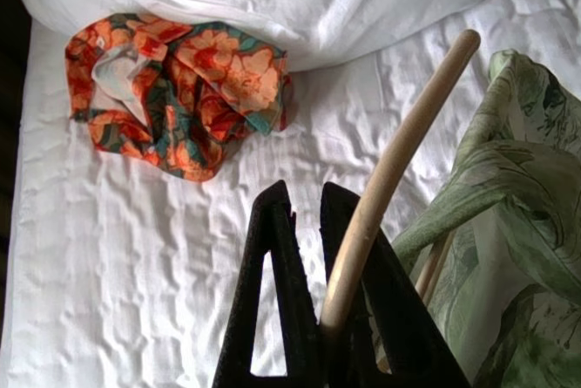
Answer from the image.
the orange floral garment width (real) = 0.226 m
